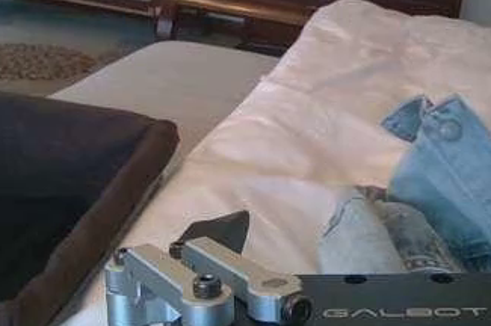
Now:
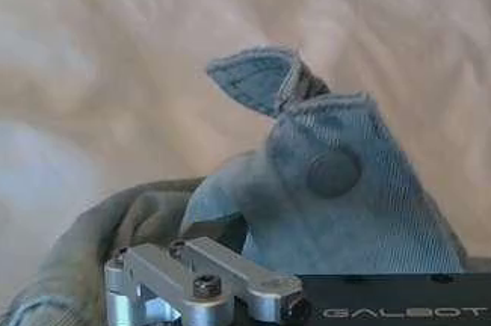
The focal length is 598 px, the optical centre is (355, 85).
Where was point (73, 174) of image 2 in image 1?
[324, 195]
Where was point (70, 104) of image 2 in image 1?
[306, 174]
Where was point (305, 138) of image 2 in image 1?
[437, 120]
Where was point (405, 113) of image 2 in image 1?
hidden
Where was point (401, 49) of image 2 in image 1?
hidden
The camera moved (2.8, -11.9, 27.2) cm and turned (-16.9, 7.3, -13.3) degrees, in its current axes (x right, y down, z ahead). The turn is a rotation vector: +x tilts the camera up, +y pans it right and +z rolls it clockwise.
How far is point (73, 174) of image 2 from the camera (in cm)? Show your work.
Same point in image 1: (324, 195)
Lens distortion: small
Without the rotation = (324, 195) rotated by (16.9, -7.3, 13.3) degrees = (243, 0)
Parallax in y = 0 - 174 = -174 px
Pixels from centre = 0 - 85 = -85 px
Depth = (focal length * move down - pixels from centre * move ahead) / parallax = (598 * (-11.9) - (-85) * 27.2) / (-174) = (-7116.2 - (-2312)) / (-174) = -4804.2 / (-174) = 27.6 cm
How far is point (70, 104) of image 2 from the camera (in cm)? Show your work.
Same point in image 1: (306, 174)
Lens distortion: small
Without the rotation = (306, 174) rotated by (16.9, -7.3, 13.3) degrees = (229, -25)
Parallax in x = 229 - 70 = 159 px
Pixels from centre = 229 - 355 = -126 px
Depth = (focal length * move right - pixels from centre * move ahead) / parallax = (598 * 2.8 - (-126) * 27.2) / 159 = (1674.4 - (-3427.2)) / 159 = 5101.6 / 159 = 32.1 cm
